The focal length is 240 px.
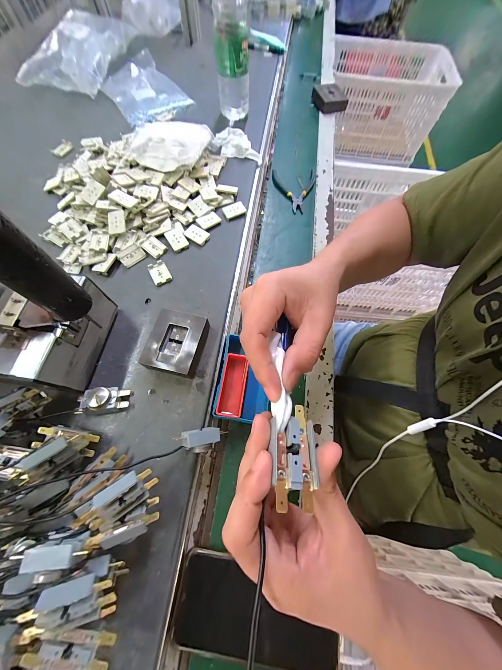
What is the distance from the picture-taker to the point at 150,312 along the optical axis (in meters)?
0.349

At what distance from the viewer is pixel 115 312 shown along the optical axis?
34.0 centimetres

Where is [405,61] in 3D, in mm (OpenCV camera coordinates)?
(786, -1385, 1205)

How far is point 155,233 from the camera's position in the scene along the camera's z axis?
0.392m

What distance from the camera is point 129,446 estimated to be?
279 mm

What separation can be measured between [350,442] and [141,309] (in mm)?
371

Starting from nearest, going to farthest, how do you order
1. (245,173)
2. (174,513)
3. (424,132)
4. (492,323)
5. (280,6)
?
(492,323) < (174,513) < (245,173) < (280,6) < (424,132)

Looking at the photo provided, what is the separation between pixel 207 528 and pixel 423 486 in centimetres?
25.6

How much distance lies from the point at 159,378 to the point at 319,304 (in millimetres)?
234

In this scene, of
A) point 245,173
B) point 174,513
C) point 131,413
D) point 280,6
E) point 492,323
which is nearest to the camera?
point 492,323

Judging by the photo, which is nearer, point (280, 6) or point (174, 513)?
point (174, 513)

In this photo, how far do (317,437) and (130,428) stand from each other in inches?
9.38

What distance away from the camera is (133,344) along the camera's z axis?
330 mm

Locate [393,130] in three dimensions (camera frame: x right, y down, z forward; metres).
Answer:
(0.691, -0.990, 1.154)

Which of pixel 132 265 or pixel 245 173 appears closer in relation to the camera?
pixel 132 265

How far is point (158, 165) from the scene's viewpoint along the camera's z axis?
0.416 m

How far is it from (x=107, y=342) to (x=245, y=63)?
55.5 cm

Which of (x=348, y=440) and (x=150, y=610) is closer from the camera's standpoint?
(x=150, y=610)

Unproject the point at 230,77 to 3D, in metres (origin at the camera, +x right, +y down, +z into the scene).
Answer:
(-0.038, -0.487, 0.451)

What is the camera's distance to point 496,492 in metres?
0.185

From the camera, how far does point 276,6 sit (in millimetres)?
757

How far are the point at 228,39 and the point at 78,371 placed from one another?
58.1cm

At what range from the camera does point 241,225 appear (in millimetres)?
419
